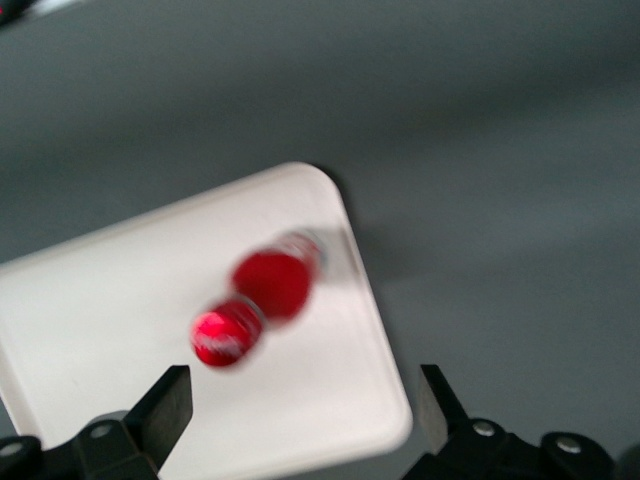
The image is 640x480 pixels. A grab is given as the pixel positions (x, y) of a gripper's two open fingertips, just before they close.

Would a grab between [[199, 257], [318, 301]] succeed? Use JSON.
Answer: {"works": false, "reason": "slips"}

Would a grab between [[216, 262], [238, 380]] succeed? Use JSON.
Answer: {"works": true}

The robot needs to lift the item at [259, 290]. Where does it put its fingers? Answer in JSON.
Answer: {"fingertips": [[251, 252], [253, 387]]}

